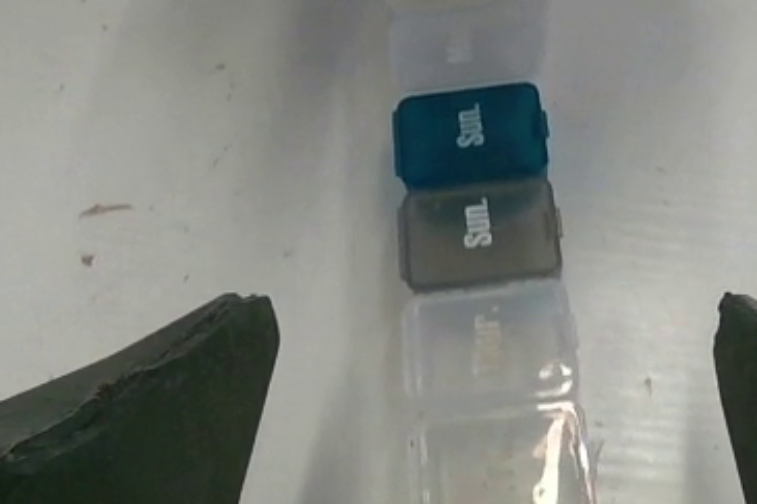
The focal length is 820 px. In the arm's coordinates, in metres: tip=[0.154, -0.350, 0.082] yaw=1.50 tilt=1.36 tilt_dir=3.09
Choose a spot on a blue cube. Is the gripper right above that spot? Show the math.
Blue cube: pixel (475, 135)
Where the gripper would land: (514, 399)
Gap right in the image: about -0.009 m
Gap up in the image: about 0.065 m
Image right, in the arm's axes = (cos(yaw), sin(yaw)) = (cos(1.50), sin(1.50)) = (0.071, 0.997)
Image up, in the arm's axes = (-sin(yaw), cos(yaw)) = (-0.997, 0.071)
Move = gap right * image right + gap up * image up = -0.009 * (0.071, 0.997) + 0.065 * (-0.997, 0.071) = (-0.065, -0.004) m
Target = tip + move = (0.154, -0.350) + (-0.065, -0.004) = (0.089, -0.354) m
Distance to move = sqrt((-0.065)^2 + (-0.004)^2) = 0.065 m
Lined up (within 0.02 m)? 0.065 >= 0.02, so no
